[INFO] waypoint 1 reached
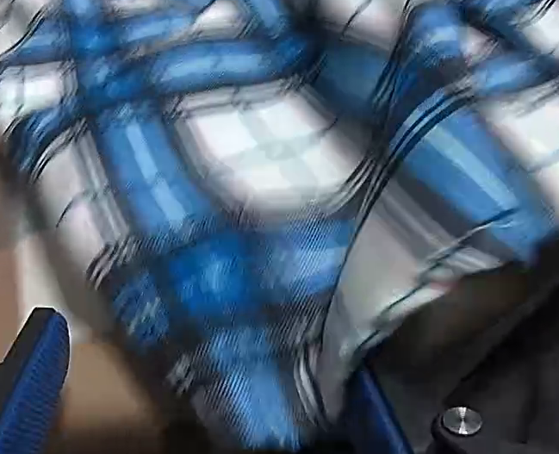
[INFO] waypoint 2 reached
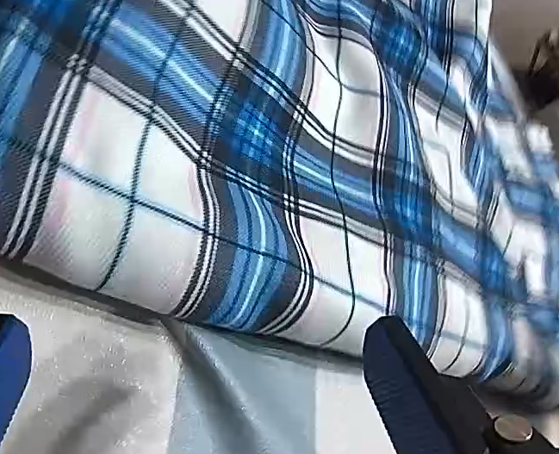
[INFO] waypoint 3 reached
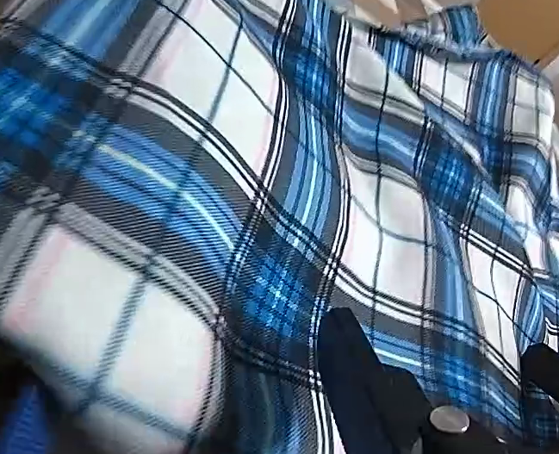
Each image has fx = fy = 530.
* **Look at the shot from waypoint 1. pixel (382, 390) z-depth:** 9 centimeters
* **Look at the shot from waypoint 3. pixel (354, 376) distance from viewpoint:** 10 centimeters
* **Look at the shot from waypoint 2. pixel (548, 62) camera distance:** 134 centimeters
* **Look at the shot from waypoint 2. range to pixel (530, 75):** 143 centimeters
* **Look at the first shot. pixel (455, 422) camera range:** 8 centimeters
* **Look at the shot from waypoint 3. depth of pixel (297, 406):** 11 centimeters
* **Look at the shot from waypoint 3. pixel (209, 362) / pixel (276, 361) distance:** 2 centimeters
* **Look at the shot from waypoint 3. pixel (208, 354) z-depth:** 11 centimeters
